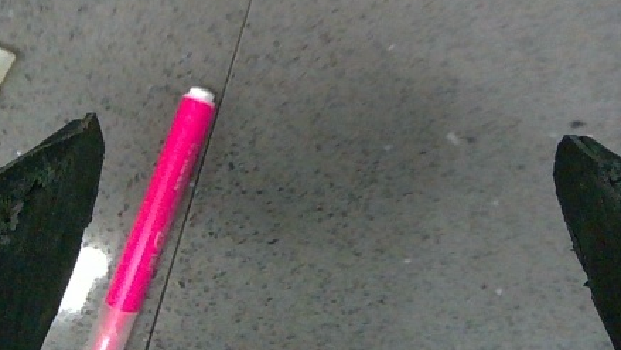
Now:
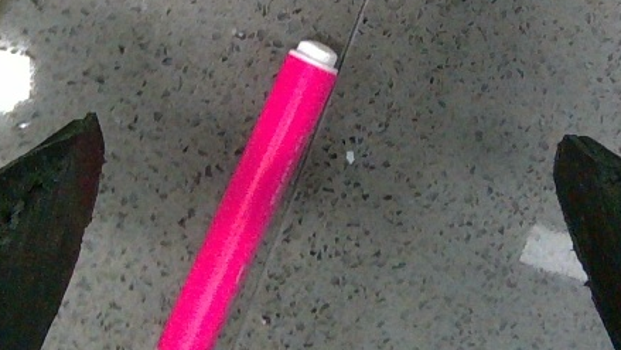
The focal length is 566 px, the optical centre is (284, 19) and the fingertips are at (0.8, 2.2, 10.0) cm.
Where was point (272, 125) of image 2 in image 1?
[174, 141]
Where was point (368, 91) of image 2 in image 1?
[239, 121]
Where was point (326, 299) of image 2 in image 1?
[223, 268]
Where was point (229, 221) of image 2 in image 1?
[149, 207]
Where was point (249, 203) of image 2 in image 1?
[162, 194]
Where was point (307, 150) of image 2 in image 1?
[201, 161]
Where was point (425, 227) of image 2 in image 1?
[288, 212]
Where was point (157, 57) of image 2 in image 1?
[102, 105]
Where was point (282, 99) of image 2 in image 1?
[180, 124]
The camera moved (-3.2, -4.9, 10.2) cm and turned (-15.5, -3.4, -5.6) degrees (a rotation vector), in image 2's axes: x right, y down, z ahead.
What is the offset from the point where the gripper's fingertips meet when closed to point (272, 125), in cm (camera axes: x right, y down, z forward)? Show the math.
In image 1: (174, 141)
Lens distortion: small
With the camera's turn undone = (174, 141) rotated by (15.5, 3.4, 5.6) degrees = (207, -24)
Parallax in y = -24 − 125 = -149 px
Pixels from centre = -24 − 19 = -43 px
Depth = (focal length × move down − pixels from centre × move ahead) ÷ parallax = (566 × (-4.9) − (-43) × 10.2) ÷ (-149) = (-2773.4 − (-438.6)) ÷ (-149) = -2334.8 ÷ (-149) = 15.7 cm
Right of the camera = (x − centre x) × depth ÷ focal length = (272 − 284) × 15.7 ÷ 566 = -0.3 cm
Down from the camera = (y − centre y) × depth ÷ focal length = (125 − 19) × 15.7 ÷ 566 = 2.9 cm
Offset = (right, down, depth) − fingertips = (-0.3, 2.9, 15.7) − (0.8, 2.2, 10.0) = (-1.1, 0.7, 5.7) cm
Between the fingers? no
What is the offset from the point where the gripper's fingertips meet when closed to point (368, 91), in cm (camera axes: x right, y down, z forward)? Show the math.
In image 1: (239, 121)
Lens distortion: small
With the camera's turn undone = (239, 121) rotated by (15.5, 3.4, 5.6) degrees = (271, -36)
Parallax in y = -36 − 91 = -127 px
Pixels from centre = -36 − 19 = -55 px
Depth = (focal length × move down − pixels from centre × move ahead) ÷ parallax = (566 × (-4.9) − (-55) × 10.2) ÷ (-127) = (-2773.4 − (-561)) ÷ (-127) = -2212.4 ÷ (-127) = 17.4 cm
Right of the camera = (x − centre x) × depth ÷ focal length = (368 − 284) × 17.4 ÷ 566 = 2.6 cm
Down from the camera = (y − centre y) × depth ÷ focal length = (91 − 19) × 17.4 ÷ 566 = 2.2 cm
Offset = (right, down, depth) − fingertips = (2.6, 2.2, 17.4) − (0.8, 2.2, 10.0) = (1.8, 0.0, 7.4) cm
Between the fingers? no
